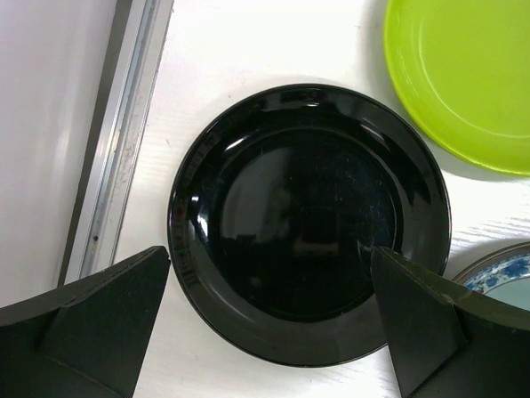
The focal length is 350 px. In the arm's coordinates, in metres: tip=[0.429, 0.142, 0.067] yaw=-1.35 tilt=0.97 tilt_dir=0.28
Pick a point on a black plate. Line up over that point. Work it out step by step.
Black plate: pixel (307, 222)
Going straight down, the gripper lands at: (283, 252)
Gap right in the image ≈ 0.014 m
Gap up in the image ≈ 0.016 m
Image right, in the arm's axes = (cos(yaw), sin(yaw)) = (cos(-1.35), sin(-1.35)) = (0.219, -0.976)
Image up, in the arm's axes = (-sin(yaw), cos(yaw)) = (0.976, 0.219)
Move = gap right × image right + gap up × image up = 0.014 × (0.219, -0.976) + 0.016 × (0.976, 0.219) = (0.019, -0.010) m
Target = tip + move = (0.429, 0.142) + (0.019, -0.010) = (0.448, 0.132) m
Distance to move = √(0.019² + (-0.010)²) = 0.021 m
Lined up before moving (within 0.02 m)? 0.021 ≥ 0.02, so no
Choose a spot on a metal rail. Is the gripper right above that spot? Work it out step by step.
Metal rail: pixel (120, 142)
Going straight down, the gripper lands at: (283, 252)
Gap right in the image ≈ -0.120 m
Gap up in the image ≈ 0.077 m
Image right, in the arm's axes = (cos(yaw), sin(yaw)) = (cos(-1.35), sin(-1.35)) = (0.219, -0.976)
Image up, in the arm's axes = (-sin(yaw), cos(yaw)) = (0.976, 0.219)
Move = gap right × image right + gap up × image up = -0.120 × (0.219, -0.976) + 0.077 × (0.976, 0.219) = (0.049, 0.134) m
Target = tip + move = (0.429, 0.142) + (0.049, 0.134) = (0.478, 0.276) m
Distance to move = √(0.049² + 0.134²) = 0.143 m
Lined up (within 0.02 m)? 0.143 ≥ 0.02, so no
